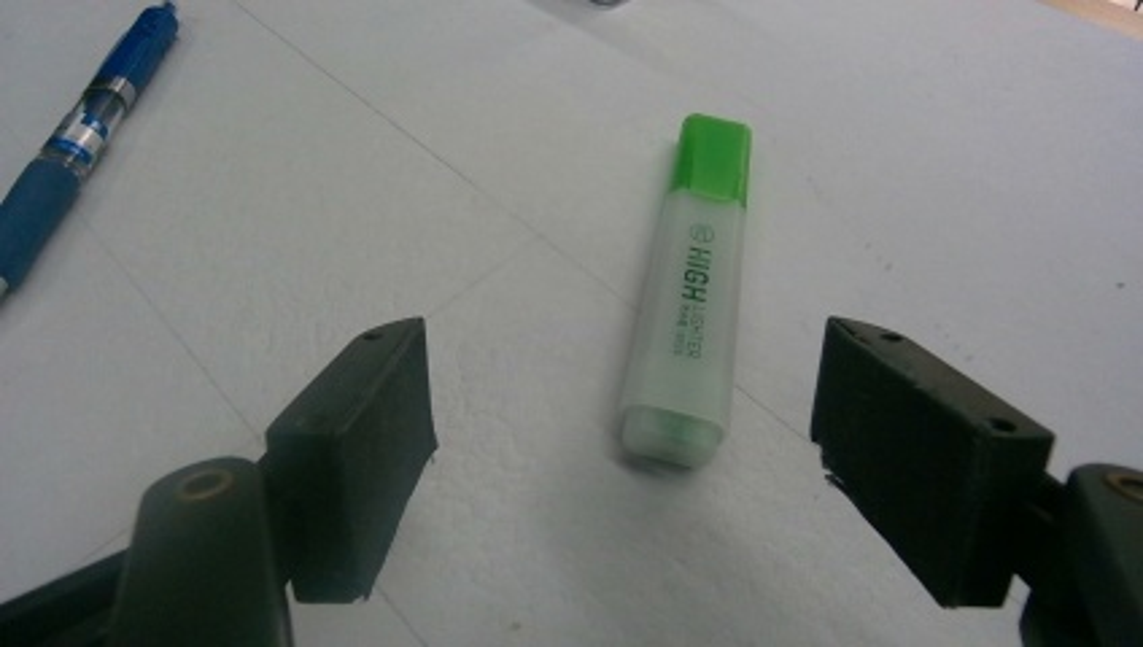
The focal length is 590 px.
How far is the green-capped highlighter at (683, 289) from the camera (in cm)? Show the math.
Actual size ≈ 2.5 cm
Edge pixels: (642, 283), (737, 299)
Size in the image = √((737 − 642)² + (299 − 283)²) = 96 px
Distance = focal length × actual size / size in the image = 590 × 2.5 / 96 = 15.4 cm
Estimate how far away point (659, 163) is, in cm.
20.0
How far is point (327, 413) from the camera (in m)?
0.07
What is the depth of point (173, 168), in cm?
18.2
